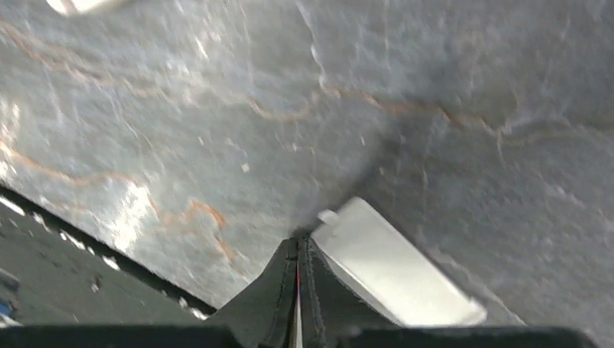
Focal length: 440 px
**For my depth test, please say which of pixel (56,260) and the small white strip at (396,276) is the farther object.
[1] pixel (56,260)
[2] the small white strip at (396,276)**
[1]

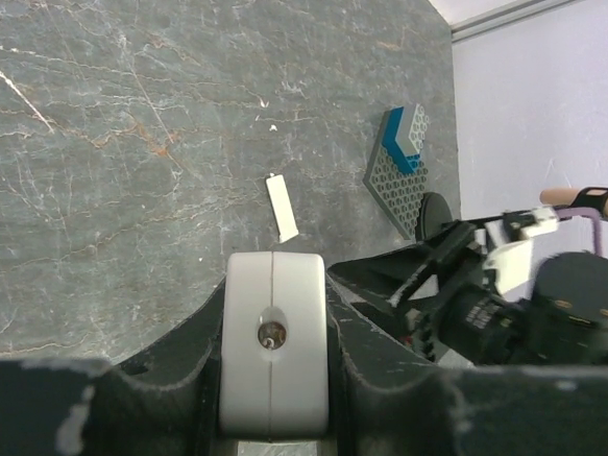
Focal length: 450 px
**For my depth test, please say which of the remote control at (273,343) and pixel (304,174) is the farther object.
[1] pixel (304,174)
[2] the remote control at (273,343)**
[1]

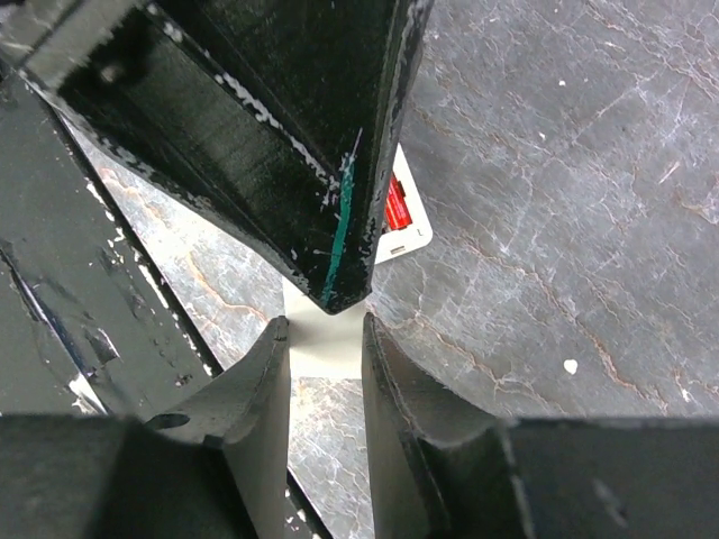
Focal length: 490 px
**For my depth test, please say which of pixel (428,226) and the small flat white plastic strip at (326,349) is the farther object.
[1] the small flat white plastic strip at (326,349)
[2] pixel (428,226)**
[2]

